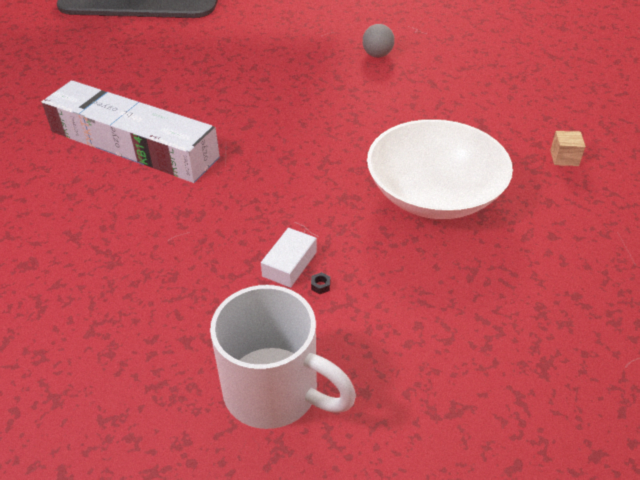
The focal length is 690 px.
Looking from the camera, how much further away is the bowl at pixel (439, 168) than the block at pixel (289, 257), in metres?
0.106 metres
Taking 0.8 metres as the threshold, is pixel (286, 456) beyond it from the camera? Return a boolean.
false
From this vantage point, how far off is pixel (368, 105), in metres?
0.782 metres
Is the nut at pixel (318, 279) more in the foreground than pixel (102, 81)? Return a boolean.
true
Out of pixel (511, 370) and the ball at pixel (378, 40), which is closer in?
pixel (511, 370)
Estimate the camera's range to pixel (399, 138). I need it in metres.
0.688 metres
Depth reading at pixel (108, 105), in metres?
0.715 metres
